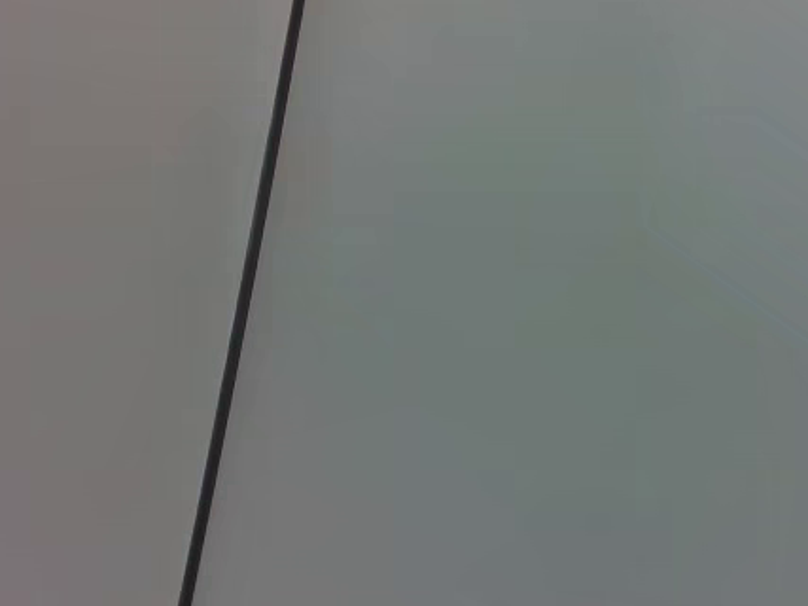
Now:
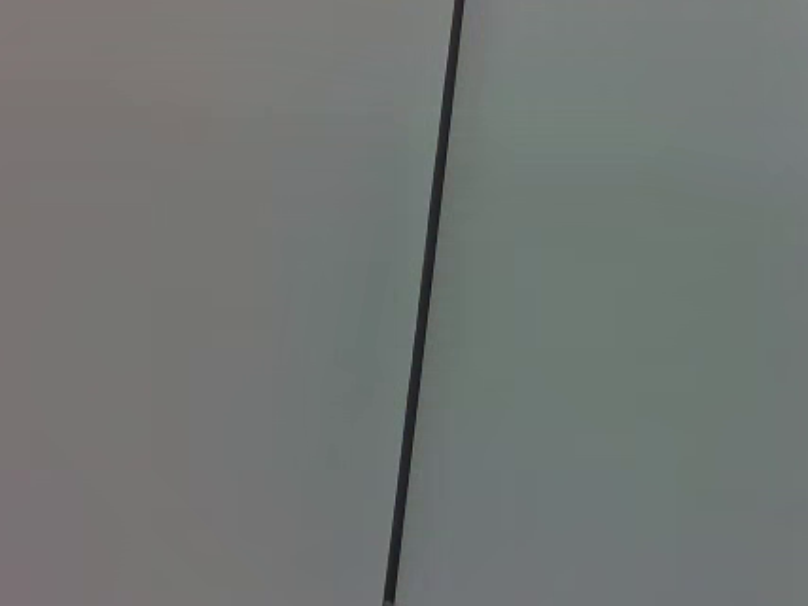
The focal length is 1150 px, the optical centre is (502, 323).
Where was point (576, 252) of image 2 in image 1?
[416, 256]
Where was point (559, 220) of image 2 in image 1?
[399, 220]
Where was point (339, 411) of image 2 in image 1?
[135, 421]
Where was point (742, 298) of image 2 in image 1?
[593, 314]
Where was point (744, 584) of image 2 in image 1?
out of view
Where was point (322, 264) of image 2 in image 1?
[125, 253]
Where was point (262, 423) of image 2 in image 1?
[40, 431]
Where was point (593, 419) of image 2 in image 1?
[424, 440]
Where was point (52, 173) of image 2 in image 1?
out of view
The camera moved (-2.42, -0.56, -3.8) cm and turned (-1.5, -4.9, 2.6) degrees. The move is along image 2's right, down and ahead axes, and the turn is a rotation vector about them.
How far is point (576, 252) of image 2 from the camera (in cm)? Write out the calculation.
Same point in image 1: (416, 256)
Lens distortion: small
With the camera's turn undone = (416, 256) rotated by (1.5, 4.9, -2.6) degrees = (511, 228)
Disparity in x = 511 - 576 = -65 px
Pixels from centre = 511 - 502 = 9 px
Depth = (focal length * move right - pixels from centre * move ahead) / disparity = (1150 * (-2.42) - 9 * (-3.8)) / (-65) = (-2783 - (-34.2)) / (-65) = -2748.8 / (-65) = 42.3 cm
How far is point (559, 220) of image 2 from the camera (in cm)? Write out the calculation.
Same point in image 1: (399, 220)
Lens distortion: small
With the camera's turn undone = (399, 220) rotated by (1.5, 4.9, -2.6) degrees = (492, 193)
Disparity in x = 492 - 559 = -67 px
Pixels from centre = 492 - 502 = -10 px
Depth = (focal length * move right - pixels from centre * move ahead) / disparity = (1150 * (-2.42) - (-10) * (-3.8)) / (-67) = (-2783 - 38) / (-67) = -2821 / (-67) = 42.1 cm
